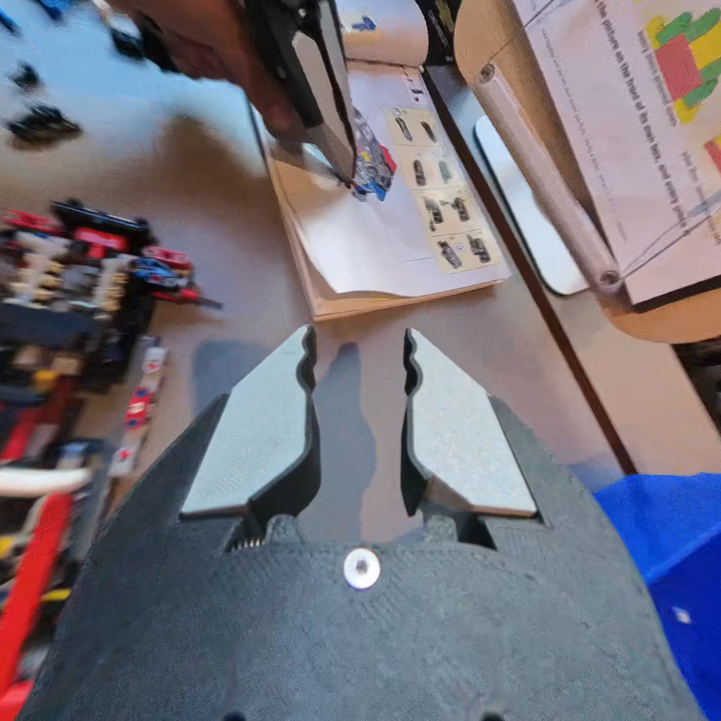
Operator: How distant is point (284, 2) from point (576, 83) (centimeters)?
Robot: 21.4
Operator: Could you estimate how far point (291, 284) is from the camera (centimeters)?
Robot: 23.1
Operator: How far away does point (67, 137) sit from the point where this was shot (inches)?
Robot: 8.1
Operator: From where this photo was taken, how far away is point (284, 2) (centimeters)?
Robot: 15.9
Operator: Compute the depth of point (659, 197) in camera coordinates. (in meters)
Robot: 0.220
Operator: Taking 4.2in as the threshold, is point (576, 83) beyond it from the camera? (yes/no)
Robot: Yes.
